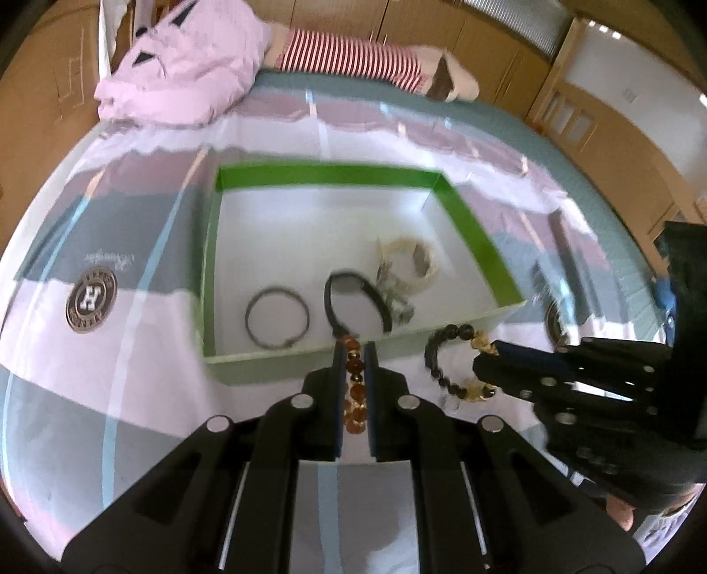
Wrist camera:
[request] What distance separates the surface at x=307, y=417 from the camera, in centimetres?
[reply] Looks like 7.6 centimetres.
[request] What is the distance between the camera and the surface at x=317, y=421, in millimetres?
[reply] The surface at x=317, y=421 sits about 78 millimetres away.
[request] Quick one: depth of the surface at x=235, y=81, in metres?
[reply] It's about 0.447 metres away.
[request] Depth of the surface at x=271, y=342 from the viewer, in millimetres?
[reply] About 226 millimetres.
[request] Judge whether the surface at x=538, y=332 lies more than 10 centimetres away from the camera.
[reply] Yep
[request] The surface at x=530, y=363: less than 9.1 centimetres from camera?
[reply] Nope
